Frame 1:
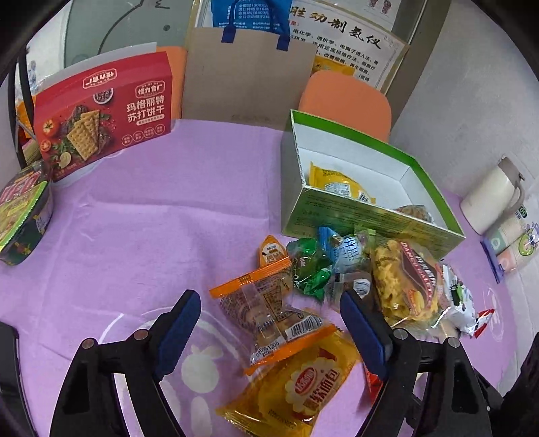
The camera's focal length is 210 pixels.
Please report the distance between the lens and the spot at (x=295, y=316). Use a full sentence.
In this image, the depth of the spot at (x=295, y=316) is roughly 5.0 inches.

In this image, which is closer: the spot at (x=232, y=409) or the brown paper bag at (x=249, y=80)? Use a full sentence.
Checking the spot at (x=232, y=409) against the brown paper bag at (x=249, y=80), the one with less depth is the spot at (x=232, y=409).

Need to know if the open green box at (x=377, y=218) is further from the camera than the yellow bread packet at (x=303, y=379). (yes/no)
Yes.

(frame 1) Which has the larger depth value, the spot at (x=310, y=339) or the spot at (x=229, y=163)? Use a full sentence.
Comparing the spot at (x=310, y=339) with the spot at (x=229, y=163), the object at greater depth is the spot at (x=229, y=163).

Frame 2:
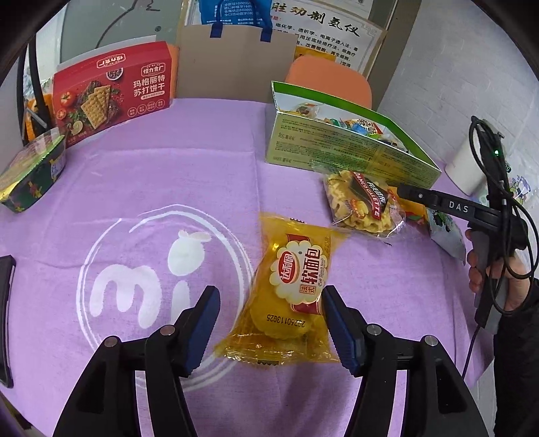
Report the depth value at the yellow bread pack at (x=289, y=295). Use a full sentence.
The yellow bread pack at (x=289, y=295) lies at roughly 4.4 inches from the camera.

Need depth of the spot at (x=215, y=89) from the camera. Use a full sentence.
From where the picture was taken, the spot at (x=215, y=89) is about 23.8 inches away.

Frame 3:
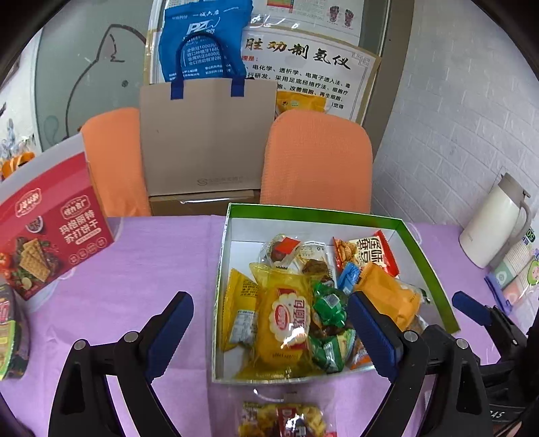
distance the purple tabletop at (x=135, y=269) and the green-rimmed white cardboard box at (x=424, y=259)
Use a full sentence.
The distance of the purple tabletop at (x=135, y=269) from the green-rimmed white cardboard box at (x=424, y=259) is about 16.1 inches.

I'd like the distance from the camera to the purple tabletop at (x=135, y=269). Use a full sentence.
The distance between the lens and the purple tabletop at (x=135, y=269) is 9.4 inches.

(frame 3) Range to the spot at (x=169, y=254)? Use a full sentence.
From the lens, the spot at (x=169, y=254) is about 10.5 inches away.

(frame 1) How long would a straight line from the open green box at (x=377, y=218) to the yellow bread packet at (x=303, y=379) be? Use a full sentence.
In the real scene, the open green box at (x=377, y=218) and the yellow bread packet at (x=303, y=379) are separated by 6.3 inches, point to point.

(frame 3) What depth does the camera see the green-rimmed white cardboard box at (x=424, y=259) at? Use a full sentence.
The green-rimmed white cardboard box at (x=424, y=259) sits 9.3 inches from the camera.

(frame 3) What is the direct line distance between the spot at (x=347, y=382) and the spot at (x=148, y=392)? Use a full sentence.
A straight line from the spot at (x=347, y=382) to the spot at (x=148, y=392) would be 8.3 inches long.

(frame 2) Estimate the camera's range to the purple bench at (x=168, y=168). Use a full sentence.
The purple bench at (x=168, y=168) lies at roughly 8.0 inches from the camera.

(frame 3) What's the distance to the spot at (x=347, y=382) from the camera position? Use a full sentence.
From the lens, the spot at (x=347, y=382) is about 6.8 inches away.

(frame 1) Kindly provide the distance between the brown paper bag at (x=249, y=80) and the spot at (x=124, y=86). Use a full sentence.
A straight line from the brown paper bag at (x=249, y=80) to the spot at (x=124, y=86) would be 19.2 inches long.

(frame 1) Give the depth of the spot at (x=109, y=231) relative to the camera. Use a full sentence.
The distance from the camera to the spot at (x=109, y=231) is 6.6 inches.

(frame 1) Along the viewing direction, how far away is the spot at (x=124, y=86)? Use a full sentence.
Measured from the camera, the spot at (x=124, y=86) is 6.9 inches away.

